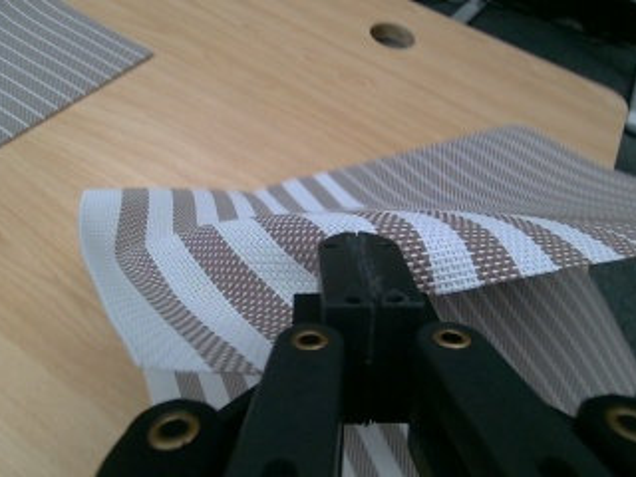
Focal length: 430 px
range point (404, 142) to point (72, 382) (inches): 11.6
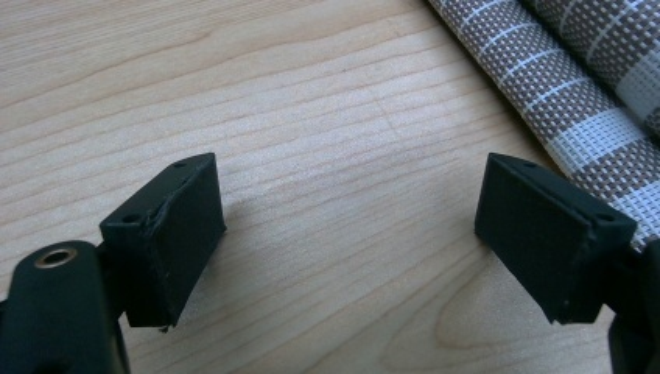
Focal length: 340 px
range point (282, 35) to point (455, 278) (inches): 4.2
